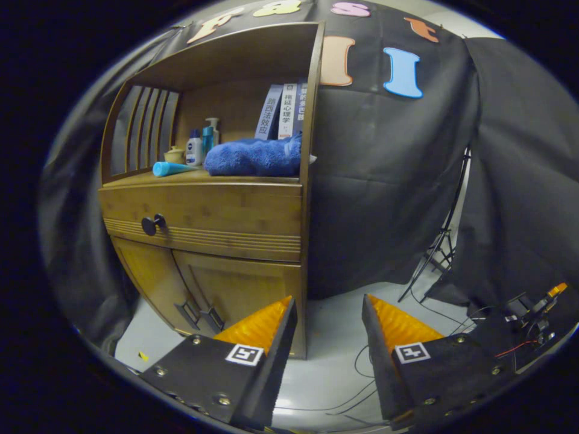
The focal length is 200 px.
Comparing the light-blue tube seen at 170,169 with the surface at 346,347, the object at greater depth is the surface at 346,347.
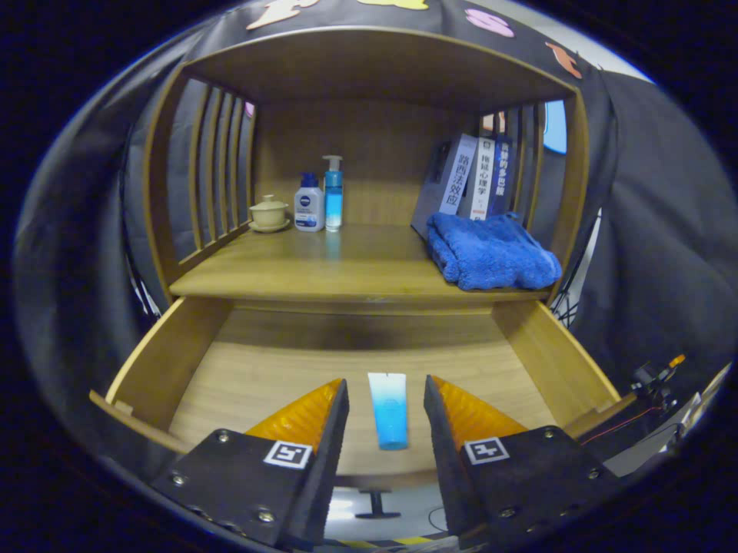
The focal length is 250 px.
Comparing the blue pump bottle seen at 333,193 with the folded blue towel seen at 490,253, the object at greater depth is the blue pump bottle.
